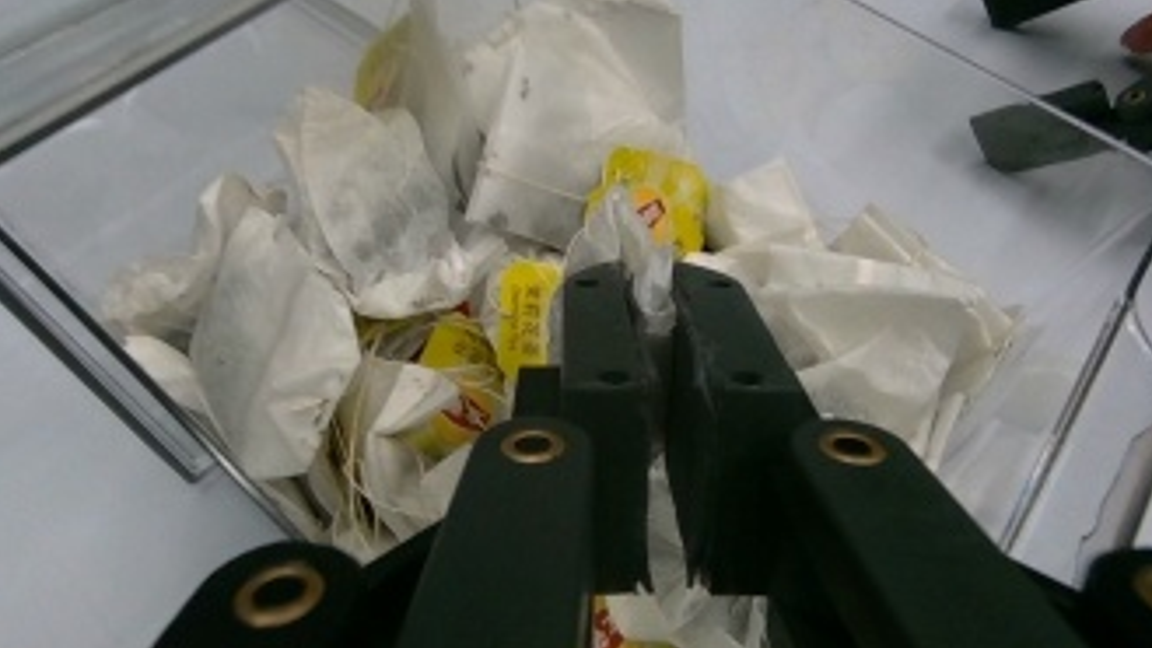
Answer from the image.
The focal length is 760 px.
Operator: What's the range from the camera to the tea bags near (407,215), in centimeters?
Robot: 16.2 centimeters
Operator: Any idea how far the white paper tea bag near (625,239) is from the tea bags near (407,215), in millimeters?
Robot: 59 millimeters
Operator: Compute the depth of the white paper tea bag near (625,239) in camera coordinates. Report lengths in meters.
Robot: 0.122 meters
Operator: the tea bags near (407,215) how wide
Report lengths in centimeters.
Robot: 3.2 centimeters
